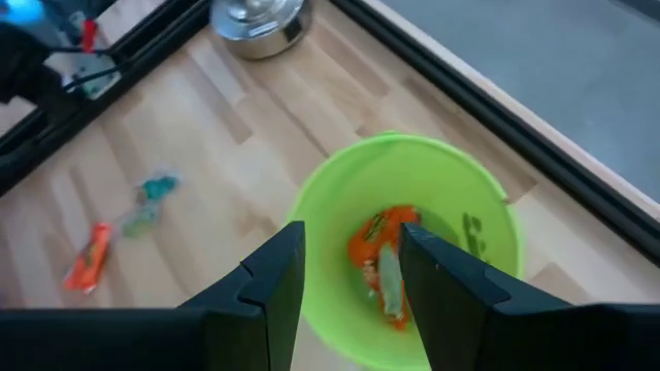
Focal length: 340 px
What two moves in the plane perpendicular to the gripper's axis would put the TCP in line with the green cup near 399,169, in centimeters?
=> right: 4.5 centimeters, down: 2.7 centimeters
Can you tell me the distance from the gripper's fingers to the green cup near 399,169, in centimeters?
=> 16.5 centimeters
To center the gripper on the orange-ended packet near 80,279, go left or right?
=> left
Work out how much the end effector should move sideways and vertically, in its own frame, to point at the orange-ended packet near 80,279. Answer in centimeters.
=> left: 29.7 centimeters, down: 18.3 centimeters
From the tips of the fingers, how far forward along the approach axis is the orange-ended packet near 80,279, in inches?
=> 8.8 inches
